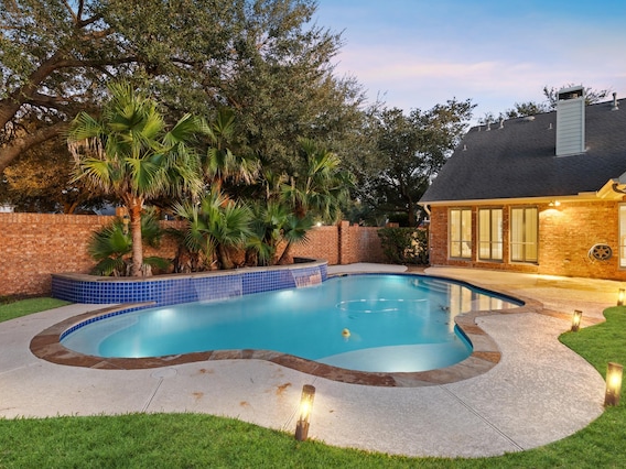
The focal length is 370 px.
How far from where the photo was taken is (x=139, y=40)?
905 cm

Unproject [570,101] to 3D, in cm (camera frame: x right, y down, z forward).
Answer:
(949, -491, 1377)

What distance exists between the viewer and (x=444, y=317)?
27.2ft

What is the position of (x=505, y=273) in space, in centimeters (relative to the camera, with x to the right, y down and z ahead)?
(700, 142, 1355)

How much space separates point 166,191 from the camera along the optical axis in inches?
396

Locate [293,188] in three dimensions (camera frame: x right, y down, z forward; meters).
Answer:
(-0.63, -1.48, 11.85)

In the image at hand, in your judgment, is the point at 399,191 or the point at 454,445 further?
the point at 399,191

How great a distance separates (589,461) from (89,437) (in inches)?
142

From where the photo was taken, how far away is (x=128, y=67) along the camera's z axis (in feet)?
33.4

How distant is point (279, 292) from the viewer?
10968 mm

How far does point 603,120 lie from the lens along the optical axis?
14.3 m

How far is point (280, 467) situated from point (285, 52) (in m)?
11.5

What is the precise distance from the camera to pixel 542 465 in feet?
8.44

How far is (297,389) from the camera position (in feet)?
12.5

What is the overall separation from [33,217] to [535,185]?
51.0 feet

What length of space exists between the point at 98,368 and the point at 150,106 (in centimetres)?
633

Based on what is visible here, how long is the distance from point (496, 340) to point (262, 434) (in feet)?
13.7

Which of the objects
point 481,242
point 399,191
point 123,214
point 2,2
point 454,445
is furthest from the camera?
point 399,191

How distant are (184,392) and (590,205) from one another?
45.1 ft

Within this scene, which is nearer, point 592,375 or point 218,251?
point 592,375

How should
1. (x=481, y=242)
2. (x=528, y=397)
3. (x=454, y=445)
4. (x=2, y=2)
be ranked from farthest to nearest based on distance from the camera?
(x=481, y=242) > (x=2, y=2) > (x=528, y=397) > (x=454, y=445)

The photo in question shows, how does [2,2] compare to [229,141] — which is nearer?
[2,2]

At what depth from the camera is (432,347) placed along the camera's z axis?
20.7ft
